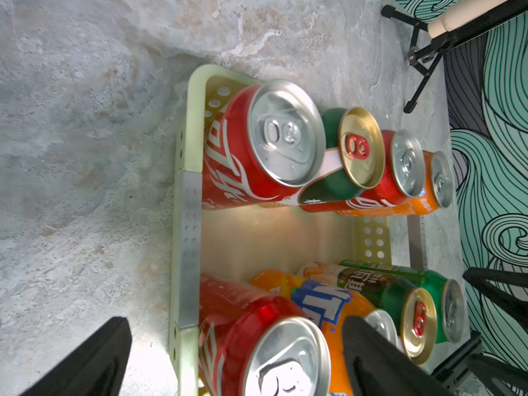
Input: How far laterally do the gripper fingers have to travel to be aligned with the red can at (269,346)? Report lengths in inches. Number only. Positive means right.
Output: 0.6
